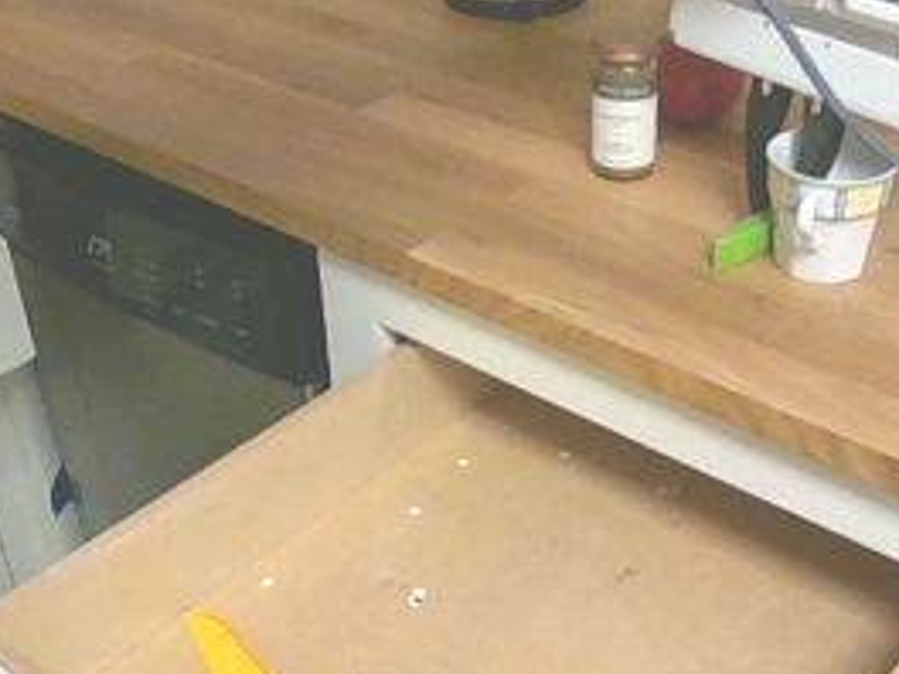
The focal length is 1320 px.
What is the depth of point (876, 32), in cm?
76.0
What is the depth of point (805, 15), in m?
0.79
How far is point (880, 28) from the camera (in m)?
0.76
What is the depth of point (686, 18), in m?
0.86
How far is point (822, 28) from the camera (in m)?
0.79
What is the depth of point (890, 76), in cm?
76.0
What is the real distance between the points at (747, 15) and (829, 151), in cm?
9.9
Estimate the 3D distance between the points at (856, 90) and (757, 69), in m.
0.07
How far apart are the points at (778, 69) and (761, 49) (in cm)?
1.7
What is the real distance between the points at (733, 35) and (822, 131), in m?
0.08
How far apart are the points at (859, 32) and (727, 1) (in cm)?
9.6
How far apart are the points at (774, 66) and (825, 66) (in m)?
0.04
